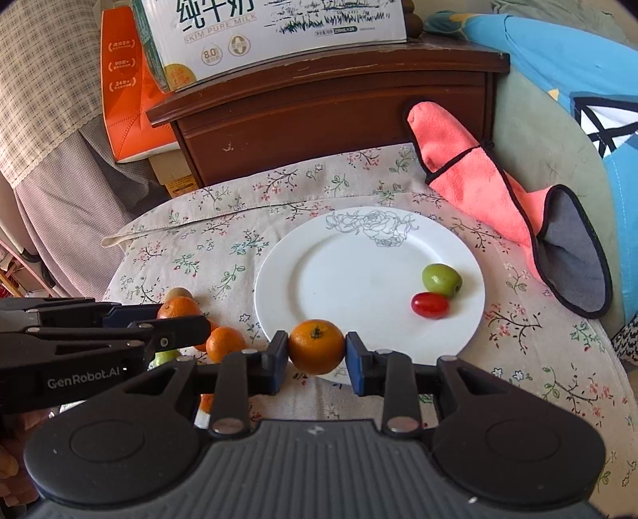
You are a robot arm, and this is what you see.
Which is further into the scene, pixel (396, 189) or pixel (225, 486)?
Pixel (396, 189)
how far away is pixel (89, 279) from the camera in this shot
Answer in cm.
53.8 centimeters
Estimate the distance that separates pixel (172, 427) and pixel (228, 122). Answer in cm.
38.8 centimeters
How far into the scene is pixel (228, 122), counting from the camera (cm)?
35.2 centimeters
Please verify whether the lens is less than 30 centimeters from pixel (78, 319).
Yes
